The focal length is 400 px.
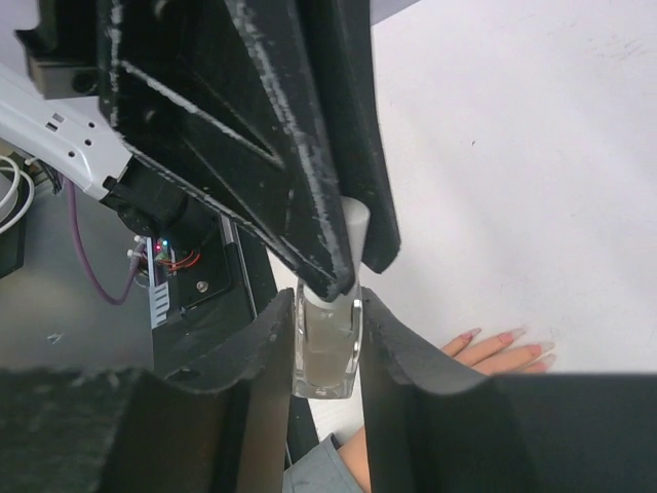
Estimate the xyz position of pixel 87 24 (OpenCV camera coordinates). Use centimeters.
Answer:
(-6.3, -5.9, 10.3)

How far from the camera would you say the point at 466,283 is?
38.5cm

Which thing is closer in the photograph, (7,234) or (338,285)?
(338,285)

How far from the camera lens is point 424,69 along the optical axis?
53.8 cm

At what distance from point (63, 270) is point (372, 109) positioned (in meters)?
0.634

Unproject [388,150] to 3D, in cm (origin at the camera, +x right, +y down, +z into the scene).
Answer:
(7.2, -12.5, 49.3)

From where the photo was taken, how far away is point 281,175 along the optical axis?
9.9 cm

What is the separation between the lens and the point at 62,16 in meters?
0.099

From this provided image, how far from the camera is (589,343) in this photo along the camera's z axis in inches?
12.91

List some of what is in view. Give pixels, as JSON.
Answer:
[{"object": "small clear bottle", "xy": [326, 350]}]

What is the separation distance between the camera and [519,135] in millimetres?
442

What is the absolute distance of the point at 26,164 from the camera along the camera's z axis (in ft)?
2.297

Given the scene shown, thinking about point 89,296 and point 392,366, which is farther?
point 89,296

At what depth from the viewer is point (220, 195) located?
11.1cm

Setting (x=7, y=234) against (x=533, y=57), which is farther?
(x=7, y=234)

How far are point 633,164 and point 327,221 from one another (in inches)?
16.54

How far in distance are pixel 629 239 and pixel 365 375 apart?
1.175 feet

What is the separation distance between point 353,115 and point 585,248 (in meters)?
0.353
